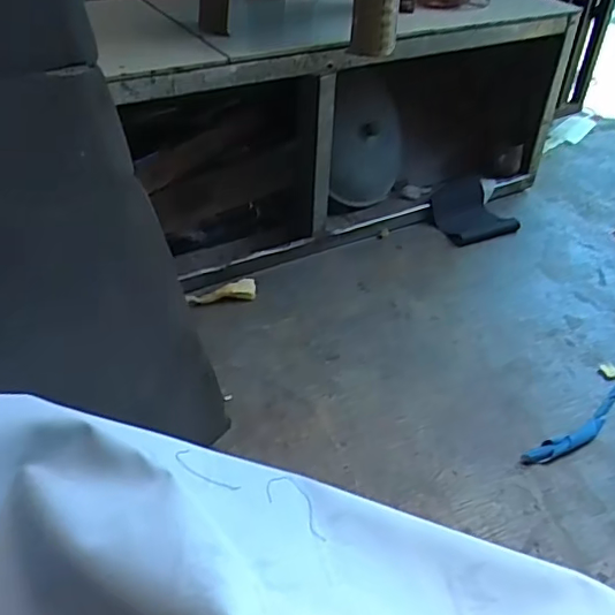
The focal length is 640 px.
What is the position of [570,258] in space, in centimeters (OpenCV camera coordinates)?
(51.4, -9.6, 125.3)

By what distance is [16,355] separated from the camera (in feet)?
2.10

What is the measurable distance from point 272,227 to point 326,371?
1.114 feet

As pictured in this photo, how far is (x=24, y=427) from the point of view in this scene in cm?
53.3

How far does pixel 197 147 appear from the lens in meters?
1.15

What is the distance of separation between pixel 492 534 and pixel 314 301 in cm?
50.6

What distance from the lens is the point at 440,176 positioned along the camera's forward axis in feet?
4.64

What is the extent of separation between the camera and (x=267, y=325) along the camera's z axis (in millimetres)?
1087

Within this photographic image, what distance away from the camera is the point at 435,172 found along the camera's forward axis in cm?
141.3

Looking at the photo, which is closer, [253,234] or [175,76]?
[175,76]

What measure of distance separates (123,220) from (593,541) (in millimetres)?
681

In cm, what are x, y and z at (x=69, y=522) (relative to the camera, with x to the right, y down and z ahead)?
(-19.3, 17.5, 52.1)

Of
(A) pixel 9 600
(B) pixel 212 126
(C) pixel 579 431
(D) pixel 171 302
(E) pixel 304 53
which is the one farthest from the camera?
(B) pixel 212 126

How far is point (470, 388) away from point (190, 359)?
0.42 m

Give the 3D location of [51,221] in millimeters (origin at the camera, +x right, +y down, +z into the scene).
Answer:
(-261, -87, 653)

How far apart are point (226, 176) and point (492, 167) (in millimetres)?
604

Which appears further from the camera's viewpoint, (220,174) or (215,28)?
(220,174)

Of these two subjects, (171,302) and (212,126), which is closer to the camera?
(171,302)

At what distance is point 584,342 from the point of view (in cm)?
106.3

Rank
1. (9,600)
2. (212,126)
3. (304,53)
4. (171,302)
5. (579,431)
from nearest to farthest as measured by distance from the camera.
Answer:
(9,600) < (171,302) < (579,431) < (304,53) < (212,126)

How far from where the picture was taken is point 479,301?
1166 mm

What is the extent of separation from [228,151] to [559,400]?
70.2cm

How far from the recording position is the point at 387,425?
0.90 m
